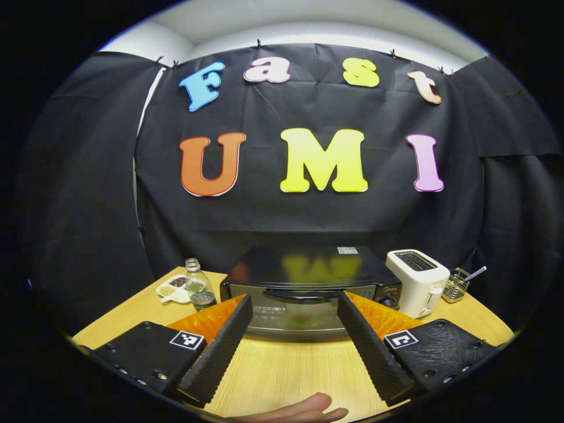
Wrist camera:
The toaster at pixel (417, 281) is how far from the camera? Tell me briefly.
Measured from the camera, the toaster at pixel (417, 281) is 30.3 centimetres away.

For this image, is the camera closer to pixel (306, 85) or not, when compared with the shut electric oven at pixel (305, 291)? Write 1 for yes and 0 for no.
0

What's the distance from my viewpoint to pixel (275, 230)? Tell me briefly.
Seen from the camera, pixel (275, 230) lies at a depth of 74.0 centimetres.

